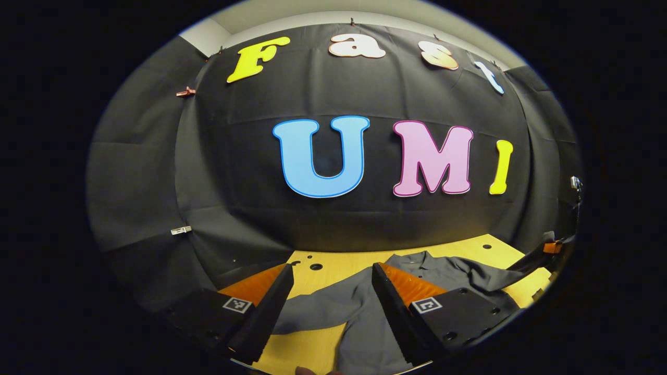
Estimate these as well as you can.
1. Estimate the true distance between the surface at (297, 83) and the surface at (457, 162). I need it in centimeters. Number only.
69.9
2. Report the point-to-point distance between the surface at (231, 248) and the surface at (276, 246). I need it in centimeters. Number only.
22.1
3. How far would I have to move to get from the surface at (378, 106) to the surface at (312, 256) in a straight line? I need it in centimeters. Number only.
73.4
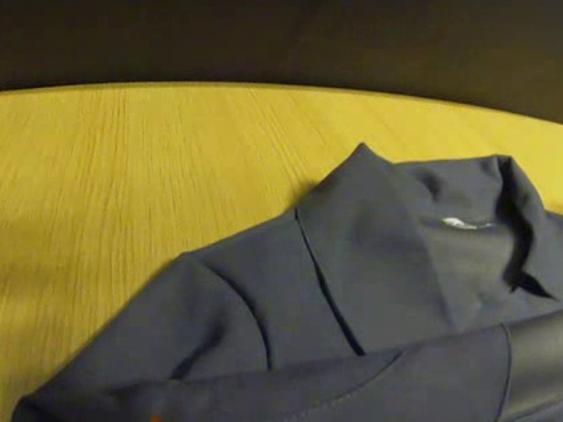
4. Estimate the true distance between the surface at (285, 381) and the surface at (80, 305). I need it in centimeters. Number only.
10.0
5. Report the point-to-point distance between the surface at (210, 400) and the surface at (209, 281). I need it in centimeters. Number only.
6.2
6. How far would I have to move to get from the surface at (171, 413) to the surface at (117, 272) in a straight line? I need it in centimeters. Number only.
8.8
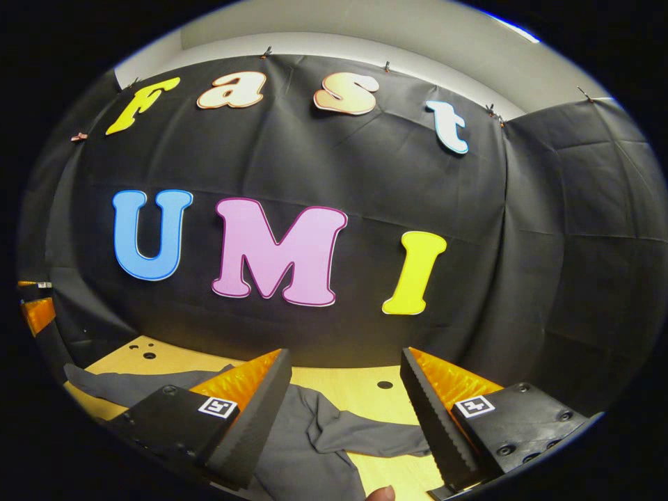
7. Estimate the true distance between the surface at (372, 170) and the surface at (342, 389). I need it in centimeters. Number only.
77.0
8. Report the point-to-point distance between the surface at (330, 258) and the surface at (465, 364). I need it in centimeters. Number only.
72.3
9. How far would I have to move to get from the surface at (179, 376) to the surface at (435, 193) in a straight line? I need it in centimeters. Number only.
106.3
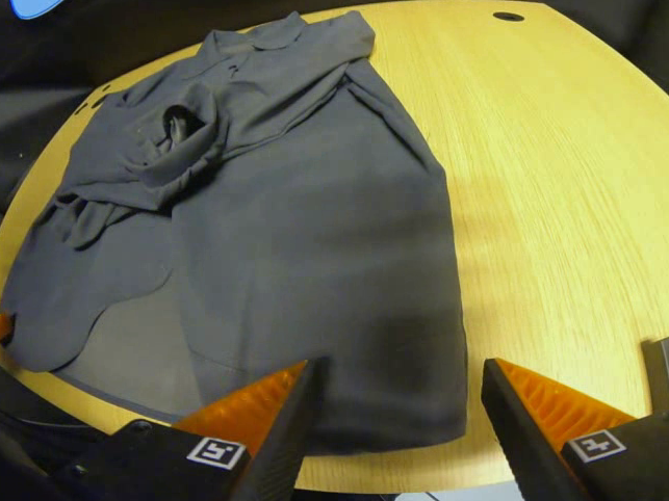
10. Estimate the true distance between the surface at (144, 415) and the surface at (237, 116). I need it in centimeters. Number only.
30.8
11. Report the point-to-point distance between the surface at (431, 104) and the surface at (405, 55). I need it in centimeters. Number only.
13.3
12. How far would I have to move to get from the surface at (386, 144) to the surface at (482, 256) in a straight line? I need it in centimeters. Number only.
13.1
